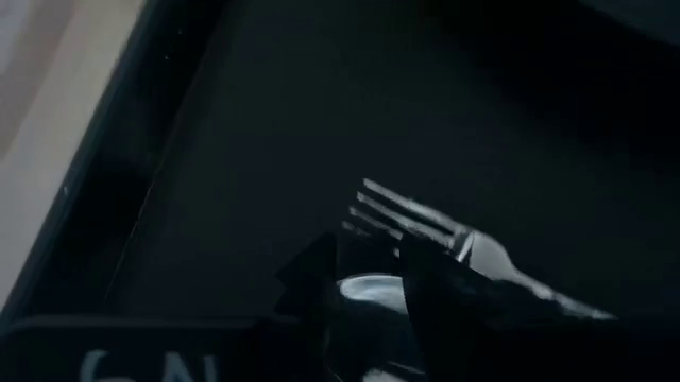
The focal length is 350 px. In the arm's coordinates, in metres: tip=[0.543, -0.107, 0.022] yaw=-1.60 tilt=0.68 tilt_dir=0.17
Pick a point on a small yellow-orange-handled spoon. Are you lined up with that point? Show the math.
Small yellow-orange-handled spoon: pixel (371, 289)
Where the gripper would land if lowered straight down: (376, 257)
Offset right in the image ≈ -0.003 m
Offset up in the image ≈ -0.010 m
Image right, in the arm's axes = (cos(yaw), sin(yaw)) = (cos(-1.60), sin(-1.60)) = (-0.029, -1.000)
Image up, in the arm's axes = (-sin(yaw), cos(yaw)) = (1.000, -0.029)
Move = offset right · image right + offset up · image up = -0.003 · (-0.029, -1.000) + (-0.010) · (1.000, -0.029) = (-0.010, 0.003) m
New position = tip + move = (0.543, -0.107) + (-0.010, 0.003) = (0.533, -0.104) m
Length of the move = √((-0.010)² + 0.003²) = 0.010 m
Lined up (within 0.02 m)? 0.010 < 0.02, so yes
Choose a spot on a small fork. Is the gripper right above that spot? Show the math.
Small fork: pixel (409, 221)
Where the gripper would land if lowered straight down: (376, 257)
Offset right in the image ≈ 0.012 m
Offset up in the image ≈ 0.012 m
Image right, in the arm's axes = (cos(yaw), sin(yaw)) = (cos(-1.60), sin(-1.60)) = (-0.029, -1.000)
Image up, in the arm's axes = (-sin(yaw), cos(yaw)) = (1.000, -0.029)
Move = offset right · image right + offset up · image up = 0.012 · (-0.029, -1.000) + 0.012 · (1.000, -0.029) = (0.012, -0.012) m
New position = tip + move = (0.543, -0.107) + (0.012, -0.012) = (0.555, -0.119) m
Length of the move = √(0.012² + (-0.012)²) = 0.017 m
Lined up (within 0.02 m)? 0.017 < 0.02, so yes
